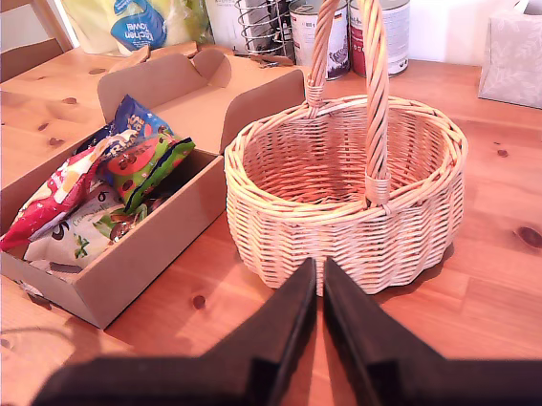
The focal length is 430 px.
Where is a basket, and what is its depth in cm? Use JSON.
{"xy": [351, 180], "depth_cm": 49.4}
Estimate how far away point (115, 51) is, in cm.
94.5
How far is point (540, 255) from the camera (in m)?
0.410
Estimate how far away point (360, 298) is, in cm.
10.2
